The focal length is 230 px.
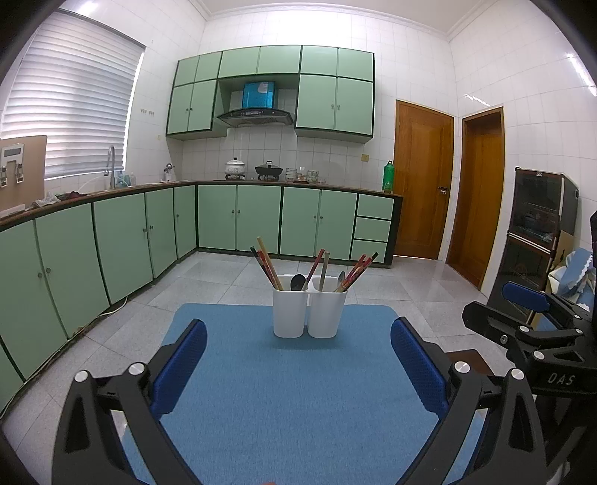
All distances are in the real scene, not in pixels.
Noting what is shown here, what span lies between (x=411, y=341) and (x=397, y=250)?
299.8cm

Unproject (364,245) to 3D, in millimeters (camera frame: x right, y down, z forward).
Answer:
(667, -85, 2271)

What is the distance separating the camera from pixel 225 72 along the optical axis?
1849 mm

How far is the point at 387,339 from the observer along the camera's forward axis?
48.2 centimetres

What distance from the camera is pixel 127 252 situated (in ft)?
4.129

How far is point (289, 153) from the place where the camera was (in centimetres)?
253.5

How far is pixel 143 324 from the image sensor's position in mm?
1118

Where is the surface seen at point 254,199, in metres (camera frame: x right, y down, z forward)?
(-0.444, -0.544, 2.208)

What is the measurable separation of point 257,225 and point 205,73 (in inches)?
77.06

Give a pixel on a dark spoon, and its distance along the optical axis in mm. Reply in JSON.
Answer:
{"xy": [297, 282], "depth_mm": 486}

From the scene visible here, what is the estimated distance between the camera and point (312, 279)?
492mm

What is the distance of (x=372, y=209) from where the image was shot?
2.145 metres

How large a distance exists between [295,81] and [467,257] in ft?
9.700

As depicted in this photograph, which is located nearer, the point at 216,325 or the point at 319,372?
the point at 319,372

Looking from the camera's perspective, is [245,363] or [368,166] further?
[368,166]

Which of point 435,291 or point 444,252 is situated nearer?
point 435,291

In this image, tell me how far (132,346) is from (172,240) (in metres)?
1.150

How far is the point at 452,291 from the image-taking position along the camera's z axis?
1860 millimetres

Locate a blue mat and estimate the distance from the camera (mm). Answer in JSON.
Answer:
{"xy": [299, 403], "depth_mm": 312}
